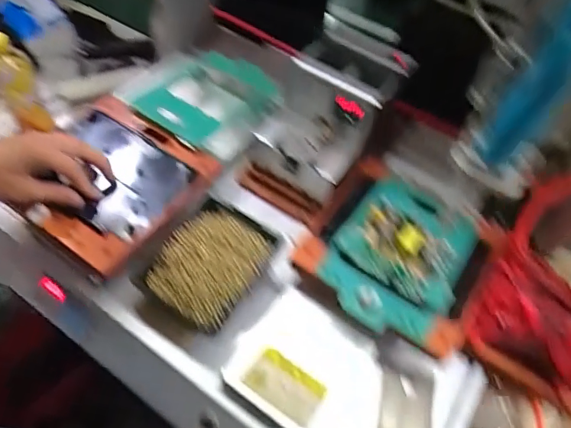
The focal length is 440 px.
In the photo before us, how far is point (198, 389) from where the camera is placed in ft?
1.53

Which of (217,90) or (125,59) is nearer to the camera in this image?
(217,90)

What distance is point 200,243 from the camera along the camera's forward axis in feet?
1.65

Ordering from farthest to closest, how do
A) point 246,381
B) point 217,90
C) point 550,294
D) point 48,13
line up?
point 48,13 > point 217,90 > point 550,294 > point 246,381

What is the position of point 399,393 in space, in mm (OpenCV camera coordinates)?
(128, 200, 495)

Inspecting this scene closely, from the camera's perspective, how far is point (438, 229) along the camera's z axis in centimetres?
56.6

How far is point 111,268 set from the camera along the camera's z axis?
46.9 cm

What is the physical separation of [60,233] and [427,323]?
40.3cm

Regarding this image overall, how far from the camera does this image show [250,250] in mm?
506

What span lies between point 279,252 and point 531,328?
11.72 inches

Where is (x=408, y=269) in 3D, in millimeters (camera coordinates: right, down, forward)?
(136, 62, 490)

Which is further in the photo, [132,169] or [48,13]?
[48,13]

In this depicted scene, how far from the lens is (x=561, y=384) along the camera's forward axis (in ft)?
1.61

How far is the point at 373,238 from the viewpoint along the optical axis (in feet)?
1.67

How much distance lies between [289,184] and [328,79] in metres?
0.14

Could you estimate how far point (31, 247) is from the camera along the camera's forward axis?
0.54m

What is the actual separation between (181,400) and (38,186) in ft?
0.89

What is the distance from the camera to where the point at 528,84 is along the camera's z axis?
1.128 ft

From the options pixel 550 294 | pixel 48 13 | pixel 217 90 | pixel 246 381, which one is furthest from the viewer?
pixel 48 13

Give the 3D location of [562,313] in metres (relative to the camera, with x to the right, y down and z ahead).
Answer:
(0.310, 0.111, 0.496)

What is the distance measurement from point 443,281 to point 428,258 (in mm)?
28

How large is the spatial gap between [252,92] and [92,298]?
36.3cm

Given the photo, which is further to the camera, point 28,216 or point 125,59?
point 125,59
